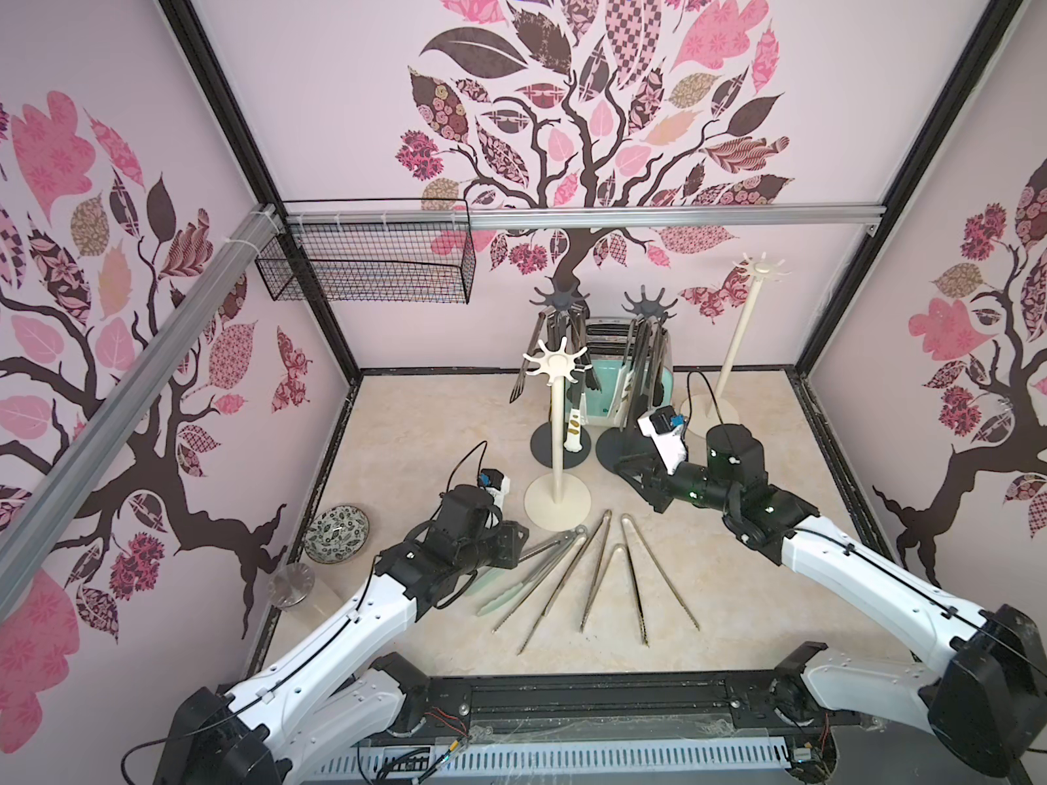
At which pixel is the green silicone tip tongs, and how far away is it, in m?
(494, 590), 0.875 m
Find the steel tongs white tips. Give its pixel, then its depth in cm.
(620, 403), 86.5 cm
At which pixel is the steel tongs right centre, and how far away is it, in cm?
(625, 520), 96.5 cm
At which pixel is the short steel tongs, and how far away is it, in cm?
(620, 547), 92.3 cm
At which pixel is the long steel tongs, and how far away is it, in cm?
(581, 537), 93.8 cm
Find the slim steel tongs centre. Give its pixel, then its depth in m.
(597, 561), 0.894 m
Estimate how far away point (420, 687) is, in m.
0.656
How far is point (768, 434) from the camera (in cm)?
110.4
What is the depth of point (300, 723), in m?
0.444
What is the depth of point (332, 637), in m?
0.477
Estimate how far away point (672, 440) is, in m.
0.656
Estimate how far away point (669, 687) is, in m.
0.784
